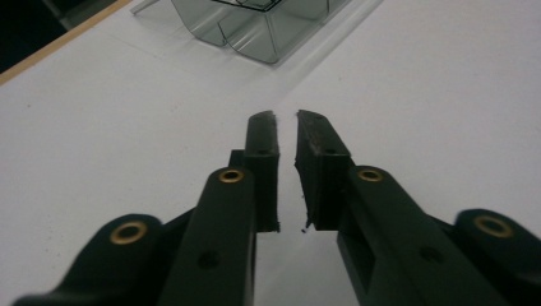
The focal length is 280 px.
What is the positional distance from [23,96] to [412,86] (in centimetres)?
35.3

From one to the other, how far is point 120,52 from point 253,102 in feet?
0.600

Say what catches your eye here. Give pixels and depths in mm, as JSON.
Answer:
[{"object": "box", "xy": [255, 32], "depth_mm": 190}]

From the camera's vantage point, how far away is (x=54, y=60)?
1.021ft

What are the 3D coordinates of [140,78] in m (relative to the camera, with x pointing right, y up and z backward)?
(-0.115, 0.067, -0.245)

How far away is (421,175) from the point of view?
0.133 m

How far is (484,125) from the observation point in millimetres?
140

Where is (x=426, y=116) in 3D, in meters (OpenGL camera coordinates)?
(0.085, 0.020, -0.151)

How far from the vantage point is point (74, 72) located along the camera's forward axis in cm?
28.3

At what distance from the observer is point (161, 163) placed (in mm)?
178

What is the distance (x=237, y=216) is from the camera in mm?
62

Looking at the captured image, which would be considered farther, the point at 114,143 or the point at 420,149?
the point at 114,143

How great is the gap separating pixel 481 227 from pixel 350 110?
0.374 ft

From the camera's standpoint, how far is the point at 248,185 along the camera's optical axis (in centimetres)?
7.3

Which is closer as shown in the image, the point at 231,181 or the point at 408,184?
the point at 231,181

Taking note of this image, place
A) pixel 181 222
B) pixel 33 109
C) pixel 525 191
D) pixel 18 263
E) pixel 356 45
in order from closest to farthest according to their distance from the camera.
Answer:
pixel 181 222 < pixel 525 191 < pixel 18 263 < pixel 356 45 < pixel 33 109

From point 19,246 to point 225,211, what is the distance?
17.8 cm

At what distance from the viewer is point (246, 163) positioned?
0.272ft
